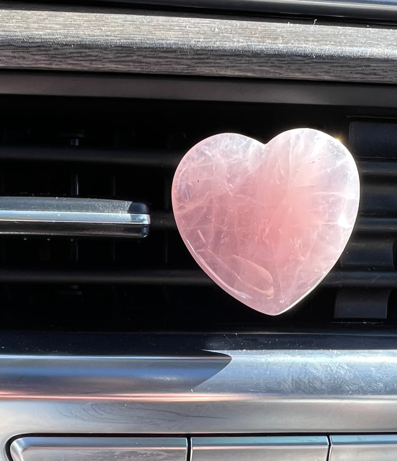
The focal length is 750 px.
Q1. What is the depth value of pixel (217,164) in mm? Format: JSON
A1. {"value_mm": 161}

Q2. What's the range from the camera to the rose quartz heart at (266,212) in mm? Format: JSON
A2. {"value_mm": 161}

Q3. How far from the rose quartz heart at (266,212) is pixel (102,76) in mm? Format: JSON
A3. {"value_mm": 48}

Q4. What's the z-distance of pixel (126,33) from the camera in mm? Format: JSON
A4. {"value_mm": 162}

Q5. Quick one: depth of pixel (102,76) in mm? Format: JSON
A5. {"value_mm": 167}

